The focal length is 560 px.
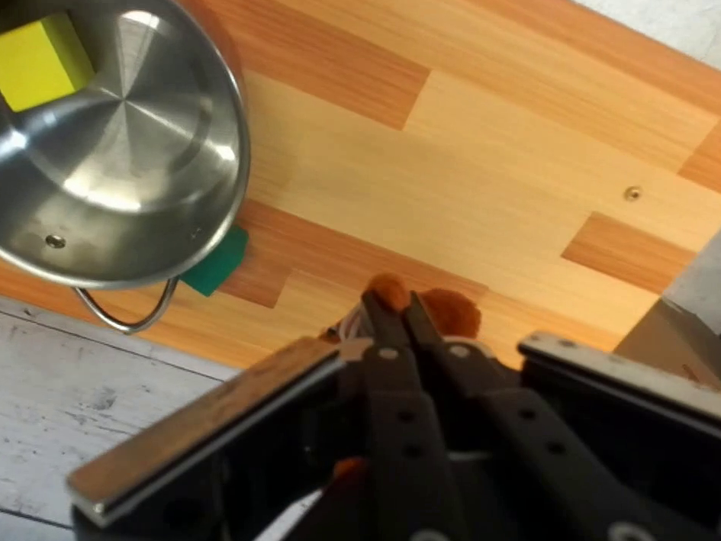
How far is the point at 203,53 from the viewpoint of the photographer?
224mm

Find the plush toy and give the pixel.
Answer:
[453, 312]

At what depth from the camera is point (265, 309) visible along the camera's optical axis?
0.319m

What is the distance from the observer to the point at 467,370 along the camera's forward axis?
124mm

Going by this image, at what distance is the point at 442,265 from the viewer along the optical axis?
0.307 m

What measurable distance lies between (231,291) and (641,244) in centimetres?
22.1

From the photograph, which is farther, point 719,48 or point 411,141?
point 719,48

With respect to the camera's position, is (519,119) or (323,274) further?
(323,274)

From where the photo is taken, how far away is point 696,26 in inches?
32.33

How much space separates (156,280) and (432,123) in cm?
14.6

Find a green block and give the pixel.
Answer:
(217, 261)

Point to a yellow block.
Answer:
[31, 66]

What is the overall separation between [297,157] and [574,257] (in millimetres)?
157

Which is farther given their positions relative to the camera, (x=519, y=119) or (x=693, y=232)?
(x=693, y=232)

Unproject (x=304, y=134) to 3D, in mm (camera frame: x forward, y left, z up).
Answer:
(267, 27, 65)

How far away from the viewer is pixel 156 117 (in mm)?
254

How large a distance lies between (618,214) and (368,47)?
0.505 ft

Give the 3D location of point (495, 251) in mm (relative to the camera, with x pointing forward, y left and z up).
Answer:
(304, -71, 10)

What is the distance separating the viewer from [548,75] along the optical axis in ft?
0.855

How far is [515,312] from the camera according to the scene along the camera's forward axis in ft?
1.062

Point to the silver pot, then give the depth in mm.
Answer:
[188, 142], 260 mm
